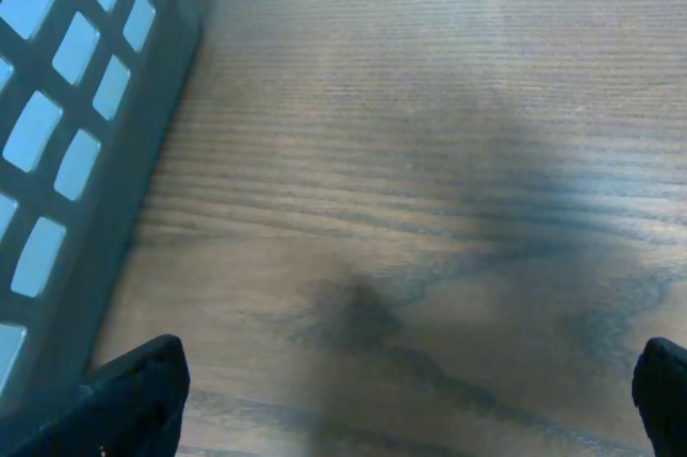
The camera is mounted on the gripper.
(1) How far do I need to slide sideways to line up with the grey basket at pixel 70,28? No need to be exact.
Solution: Left by 12 cm.
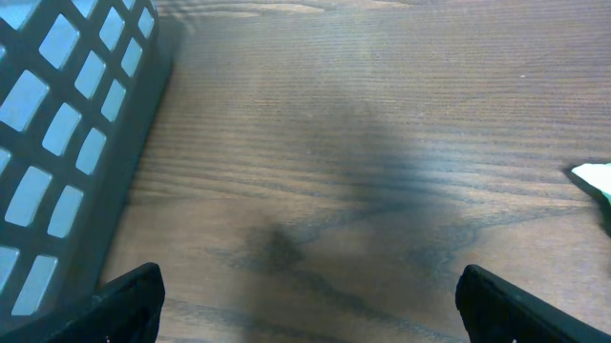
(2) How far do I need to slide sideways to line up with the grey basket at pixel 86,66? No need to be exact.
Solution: Left by 12 cm.
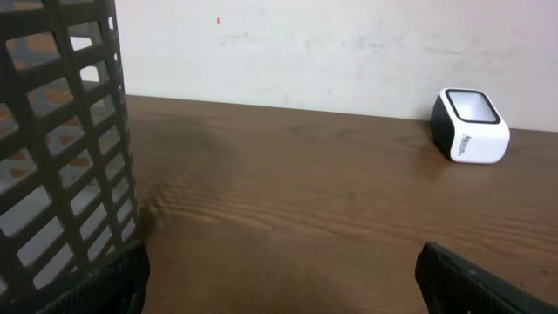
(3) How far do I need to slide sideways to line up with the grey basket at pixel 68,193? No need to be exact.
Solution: Left by 12 cm.
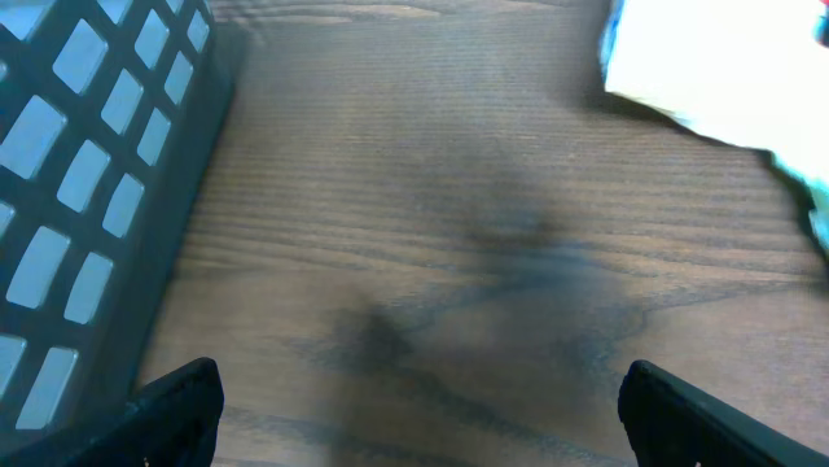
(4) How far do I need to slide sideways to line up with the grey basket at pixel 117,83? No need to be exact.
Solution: Left by 12 cm.
